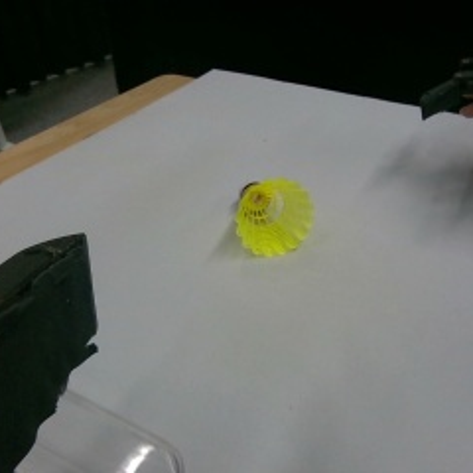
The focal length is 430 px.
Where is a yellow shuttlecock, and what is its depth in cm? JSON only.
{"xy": [274, 217], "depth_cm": 34.9}
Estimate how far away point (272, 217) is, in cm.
34.9
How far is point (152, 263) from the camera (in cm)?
33.7
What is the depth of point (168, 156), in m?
0.471
